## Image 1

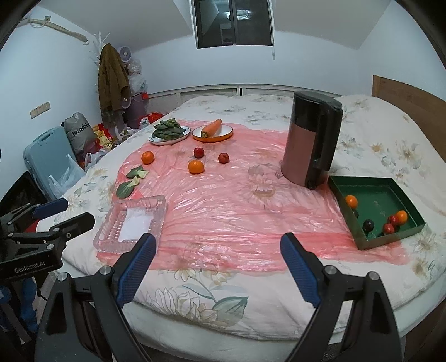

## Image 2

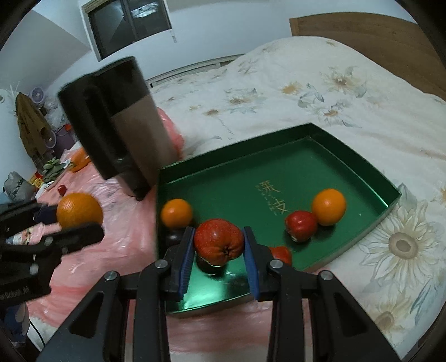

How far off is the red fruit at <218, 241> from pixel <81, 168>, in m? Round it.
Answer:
0.61 m.
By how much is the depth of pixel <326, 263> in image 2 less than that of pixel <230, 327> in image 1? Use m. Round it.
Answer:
0.05 m.
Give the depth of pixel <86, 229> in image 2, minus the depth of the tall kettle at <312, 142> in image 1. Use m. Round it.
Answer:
-0.26 m.
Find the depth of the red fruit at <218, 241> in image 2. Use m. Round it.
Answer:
0.10 m.
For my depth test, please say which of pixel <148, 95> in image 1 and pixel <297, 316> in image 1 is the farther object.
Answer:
Pixel <148, 95> in image 1.
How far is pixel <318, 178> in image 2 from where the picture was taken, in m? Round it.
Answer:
0.22 m.
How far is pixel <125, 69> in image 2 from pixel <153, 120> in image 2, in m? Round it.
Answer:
0.10 m.
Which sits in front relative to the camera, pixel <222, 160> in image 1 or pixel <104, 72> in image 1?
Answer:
Pixel <222, 160> in image 1.
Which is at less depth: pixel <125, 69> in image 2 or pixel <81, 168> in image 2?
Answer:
Pixel <125, 69> in image 2.
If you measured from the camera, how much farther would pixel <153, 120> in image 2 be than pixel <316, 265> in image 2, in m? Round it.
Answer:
0.14 m.
